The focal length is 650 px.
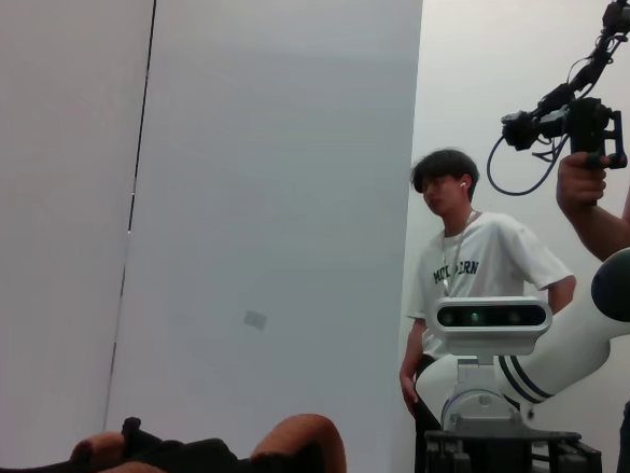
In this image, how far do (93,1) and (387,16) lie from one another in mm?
430

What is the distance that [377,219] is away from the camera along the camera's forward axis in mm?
971

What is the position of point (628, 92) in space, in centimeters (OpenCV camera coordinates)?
(101.7, -46.9, 218.3)

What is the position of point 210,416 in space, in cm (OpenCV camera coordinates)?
(-14.8, 25.5, 92.5)

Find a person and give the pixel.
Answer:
(470,273)

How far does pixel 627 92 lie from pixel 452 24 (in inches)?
24.22

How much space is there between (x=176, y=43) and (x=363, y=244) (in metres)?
0.419

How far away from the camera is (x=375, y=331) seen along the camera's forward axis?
94.8cm

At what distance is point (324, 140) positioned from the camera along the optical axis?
0.986 m

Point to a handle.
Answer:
(302,440)

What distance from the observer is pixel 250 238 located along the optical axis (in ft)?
3.161

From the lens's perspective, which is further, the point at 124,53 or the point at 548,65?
the point at 548,65

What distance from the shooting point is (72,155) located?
80.2 centimetres

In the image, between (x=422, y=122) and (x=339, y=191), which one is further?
(x=422, y=122)

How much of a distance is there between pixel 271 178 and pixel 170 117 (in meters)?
0.178

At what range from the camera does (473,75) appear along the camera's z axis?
2292 millimetres

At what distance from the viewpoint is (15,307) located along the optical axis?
0.699 meters

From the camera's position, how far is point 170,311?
3.093 ft

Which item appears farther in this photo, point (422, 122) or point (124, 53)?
point (422, 122)
